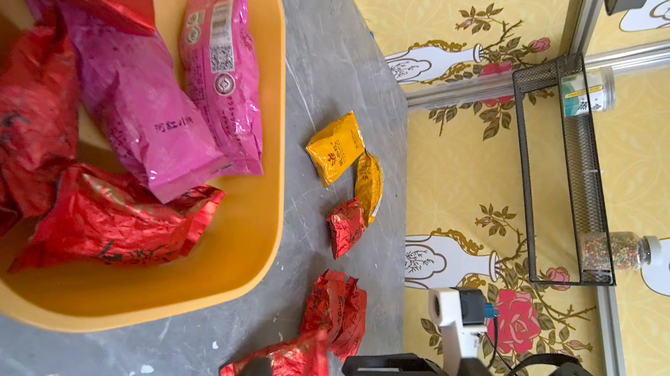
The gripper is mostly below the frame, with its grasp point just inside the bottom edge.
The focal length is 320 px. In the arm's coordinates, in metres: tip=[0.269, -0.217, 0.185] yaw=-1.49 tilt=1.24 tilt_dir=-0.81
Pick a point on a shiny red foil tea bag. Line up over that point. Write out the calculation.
Shiny red foil tea bag: pixel (345, 218)
Spot straight below the gripper: (49, 324)
Error right in the picture: about 0.282 m
Error up in the picture: about 0.079 m
Picture right, in the arm's axes = (cos(yaw), sin(yaw)) = (cos(-1.49), sin(-1.49)) = (0.081, -0.997)
Picture up, in the arm's axes = (-sin(yaw), cos(yaw)) = (0.997, 0.081)
Move = error right * picture right + error up * picture up = 0.282 * (0.081, -0.997) + 0.079 * (0.997, 0.081) = (0.102, -0.275) m
New position = tip + move = (0.269, -0.217) + (0.102, -0.275) = (0.371, -0.492) m
Length of the move = sqrt(0.102^2 + (-0.275)^2) = 0.293 m
Lined up to begin with (within 0.02 m)? 0.293 >= 0.02, so no
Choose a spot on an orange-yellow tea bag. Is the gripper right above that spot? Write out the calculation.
Orange-yellow tea bag: pixel (336, 145)
Spot straight below the gripper: (49, 324)
Error right in the picture: about 0.254 m
Error up in the picture: about 0.166 m
Picture right, in the arm's axes = (cos(yaw), sin(yaw)) = (cos(-1.49), sin(-1.49)) = (0.081, -0.997)
Picture up, in the arm's axes = (-sin(yaw), cos(yaw)) = (0.997, 0.081)
Move = error right * picture right + error up * picture up = 0.254 * (0.081, -0.997) + 0.166 * (0.997, 0.081) = (0.186, -0.240) m
New position = tip + move = (0.269, -0.217) + (0.186, -0.240) = (0.455, -0.457) m
Length of the move = sqrt(0.186^2 + (-0.240)^2) = 0.304 m
Lined up (within 0.02 m)? 0.304 >= 0.02, so no
